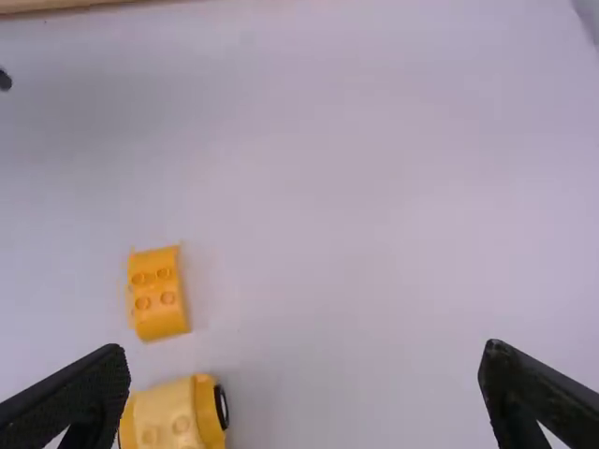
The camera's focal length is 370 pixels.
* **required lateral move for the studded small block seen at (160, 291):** Left.
